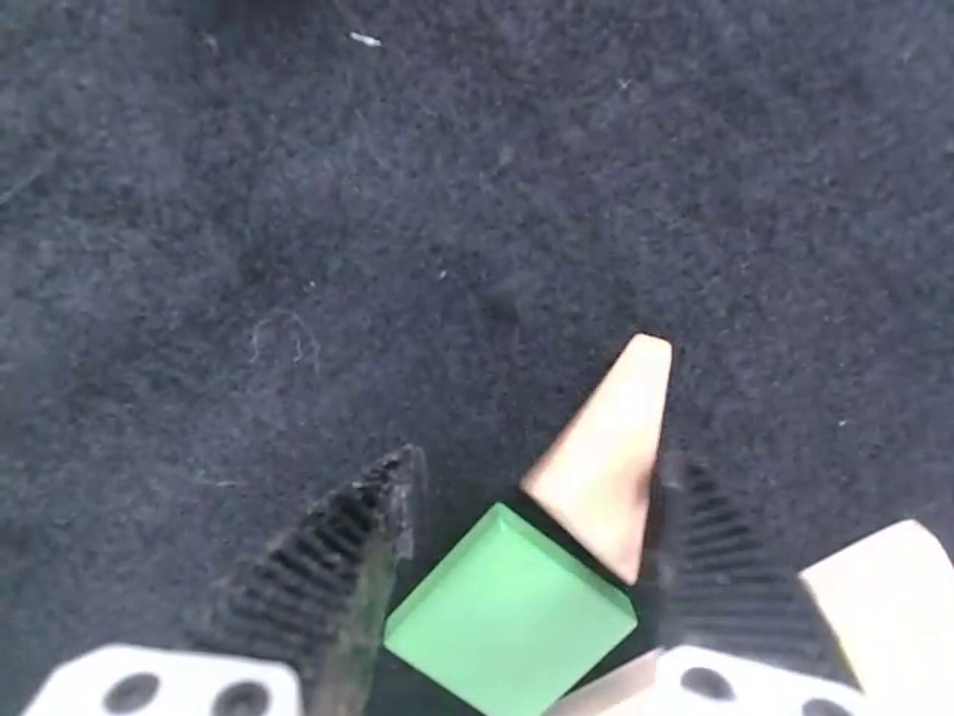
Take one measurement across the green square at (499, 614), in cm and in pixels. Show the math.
Real size ≈ 3.4 cm
Endpoints: (442, 561), (573, 684)
Apparent size = sqrt((573 - 442)^2 + (684 - 561)^2) = 180 px
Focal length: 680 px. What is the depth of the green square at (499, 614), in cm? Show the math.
Depth = focal length * real size / apparent size = 680 * 3.4 / 180 = 12.8 cm
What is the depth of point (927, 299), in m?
0.126
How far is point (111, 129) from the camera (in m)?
0.116
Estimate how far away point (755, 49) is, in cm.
11.3
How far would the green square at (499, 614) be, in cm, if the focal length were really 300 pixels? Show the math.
Depth = focal length * real size / apparent size = 300 * 3.4 / 180 = 5.7 cm
